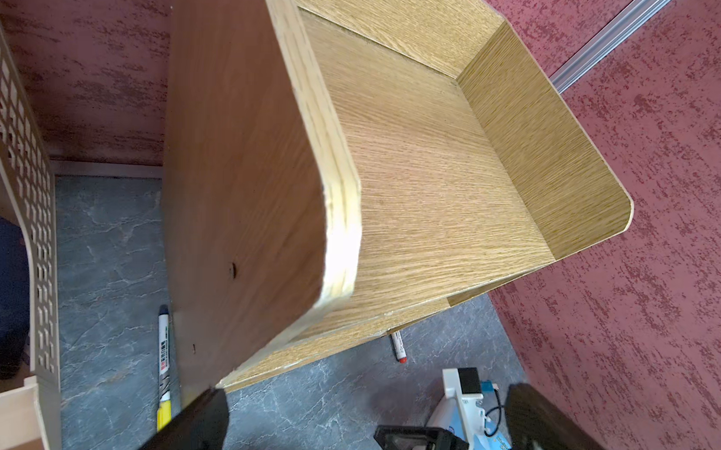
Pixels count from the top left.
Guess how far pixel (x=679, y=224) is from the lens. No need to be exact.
52cm
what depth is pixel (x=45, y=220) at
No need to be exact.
32cm
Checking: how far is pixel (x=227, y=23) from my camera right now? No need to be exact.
12cm
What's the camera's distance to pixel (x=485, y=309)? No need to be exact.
72cm
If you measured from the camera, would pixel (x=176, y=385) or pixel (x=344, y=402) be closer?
pixel (x=176, y=385)
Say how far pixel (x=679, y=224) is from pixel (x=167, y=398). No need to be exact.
85cm
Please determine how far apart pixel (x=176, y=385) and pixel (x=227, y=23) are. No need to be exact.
38cm
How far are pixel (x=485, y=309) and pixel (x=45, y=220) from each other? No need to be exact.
79cm
